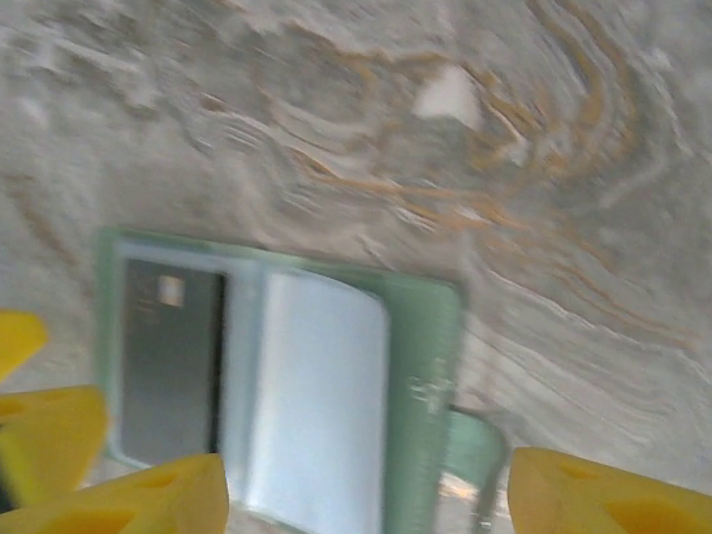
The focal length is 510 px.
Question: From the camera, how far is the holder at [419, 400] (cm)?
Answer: 17 cm

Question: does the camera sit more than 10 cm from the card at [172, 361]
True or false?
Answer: true

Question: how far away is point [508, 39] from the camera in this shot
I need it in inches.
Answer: 6 in

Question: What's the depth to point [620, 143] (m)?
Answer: 0.14 m

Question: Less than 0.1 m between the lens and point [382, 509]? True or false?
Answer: false

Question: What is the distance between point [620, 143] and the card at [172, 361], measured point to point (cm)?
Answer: 18 cm

